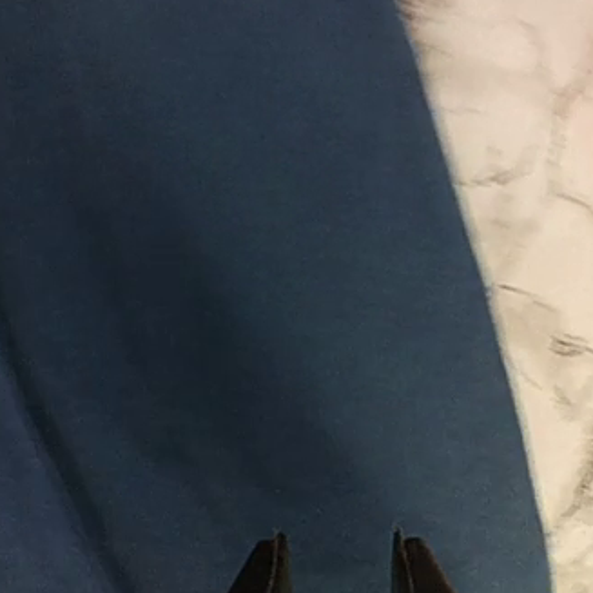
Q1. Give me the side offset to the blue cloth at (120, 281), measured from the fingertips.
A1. 0.069 m left.

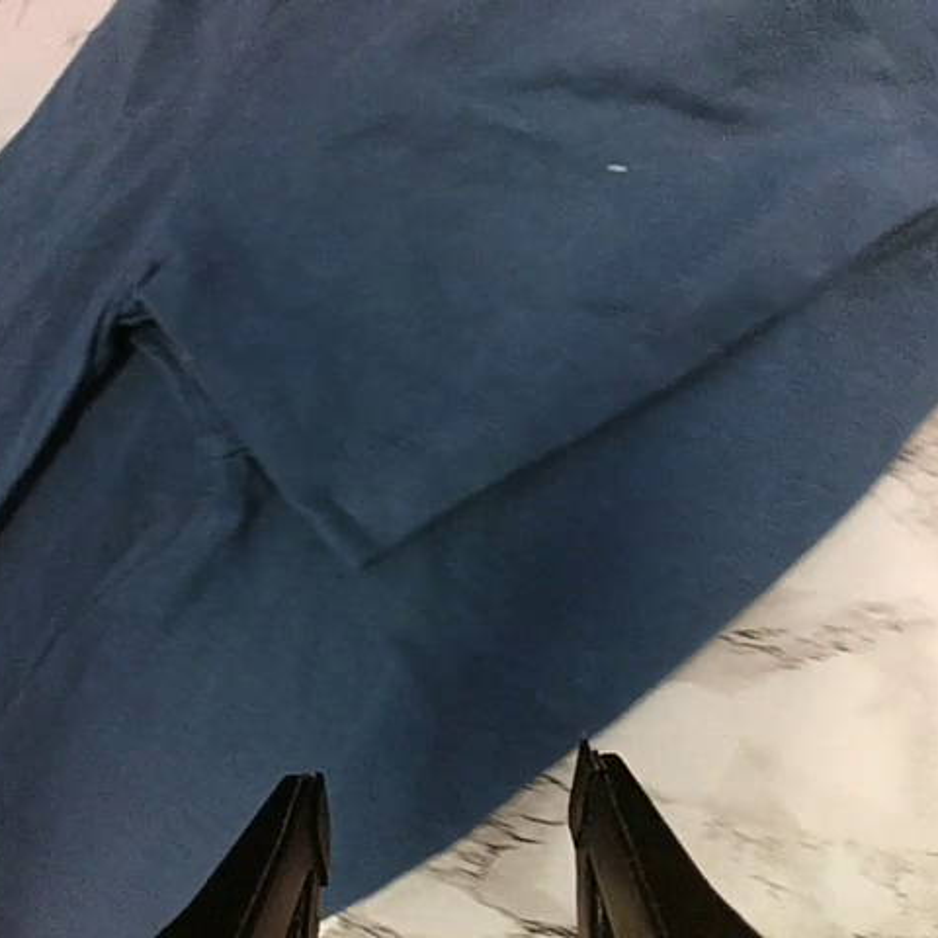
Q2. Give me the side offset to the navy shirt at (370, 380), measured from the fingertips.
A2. 0.014 m left.

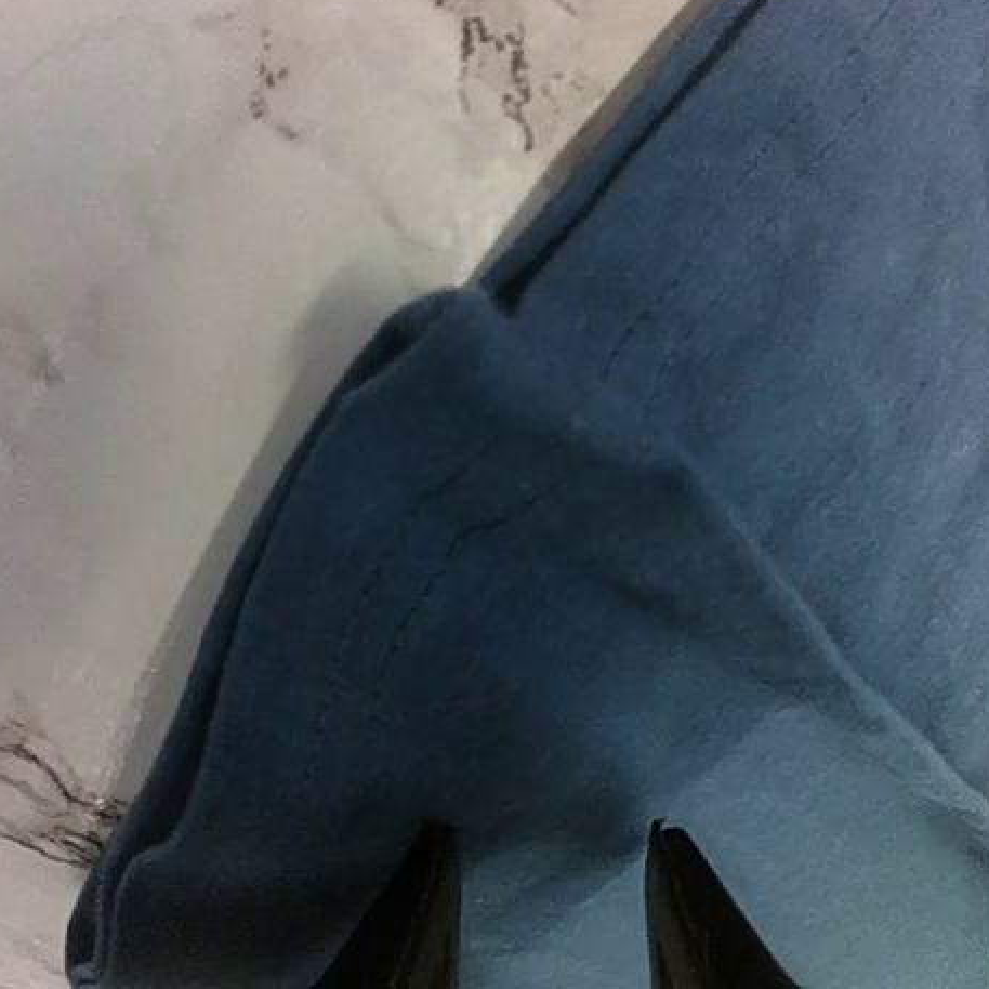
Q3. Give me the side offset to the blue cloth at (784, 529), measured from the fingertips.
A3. 0.031 m right.

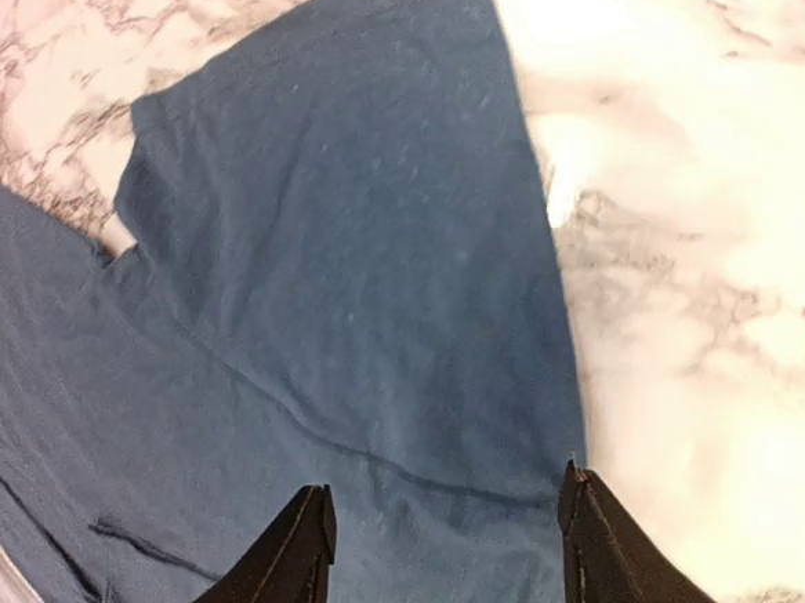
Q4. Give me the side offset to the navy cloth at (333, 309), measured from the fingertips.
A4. 0.036 m left.

